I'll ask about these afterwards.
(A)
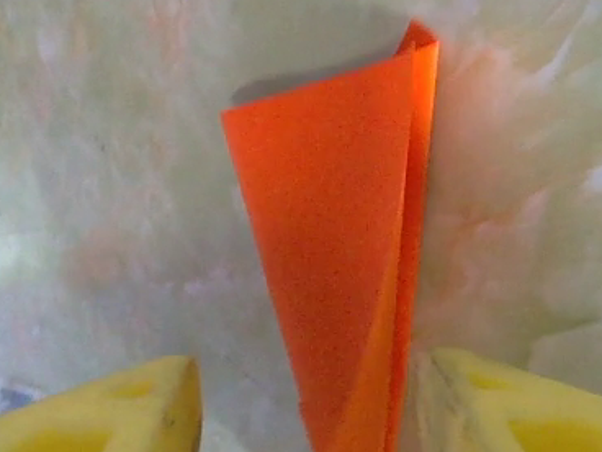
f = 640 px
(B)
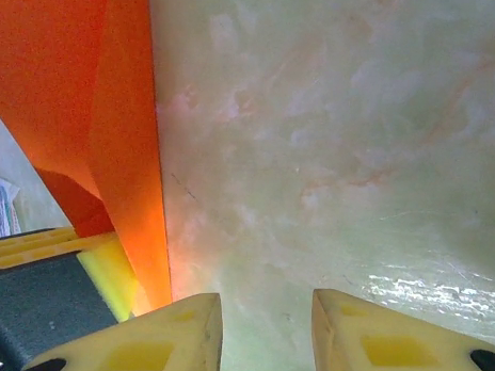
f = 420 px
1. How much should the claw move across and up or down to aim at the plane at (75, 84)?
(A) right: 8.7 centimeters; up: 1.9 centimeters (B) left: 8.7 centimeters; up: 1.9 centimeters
(B) left: 8.7 centimeters; up: 1.9 centimeters
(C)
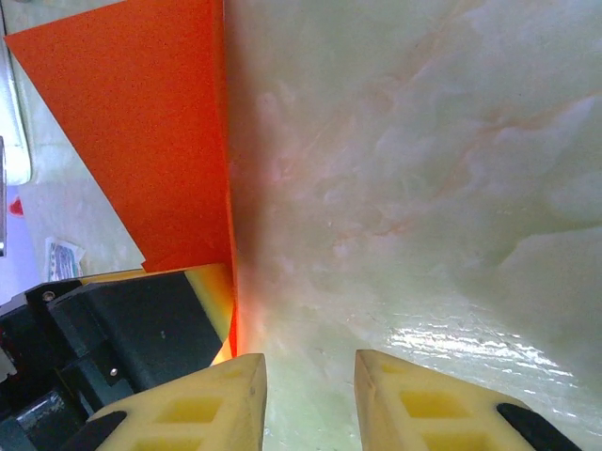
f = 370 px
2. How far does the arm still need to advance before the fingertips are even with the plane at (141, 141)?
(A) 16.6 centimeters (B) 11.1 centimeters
(B) 11.1 centimeters
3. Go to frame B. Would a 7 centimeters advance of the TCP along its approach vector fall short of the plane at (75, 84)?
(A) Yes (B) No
(A) Yes
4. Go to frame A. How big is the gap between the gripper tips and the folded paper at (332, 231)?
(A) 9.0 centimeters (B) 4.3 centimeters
(A) 9.0 centimeters
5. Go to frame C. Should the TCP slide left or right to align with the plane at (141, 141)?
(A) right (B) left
(B) left
